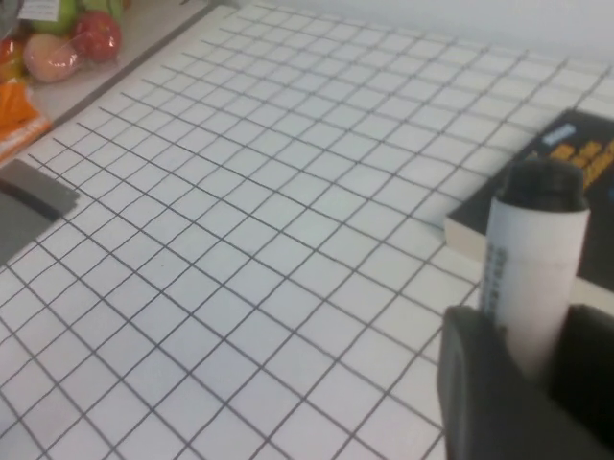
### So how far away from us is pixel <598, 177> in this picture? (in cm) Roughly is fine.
Around 46cm.

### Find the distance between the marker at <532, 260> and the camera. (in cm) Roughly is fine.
Around 11cm.

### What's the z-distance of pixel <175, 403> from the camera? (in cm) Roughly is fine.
Around 45cm.

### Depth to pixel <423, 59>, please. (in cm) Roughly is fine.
Around 69cm.

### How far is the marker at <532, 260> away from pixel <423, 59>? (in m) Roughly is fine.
Around 0.63m.

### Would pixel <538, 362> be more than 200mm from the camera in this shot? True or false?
False.

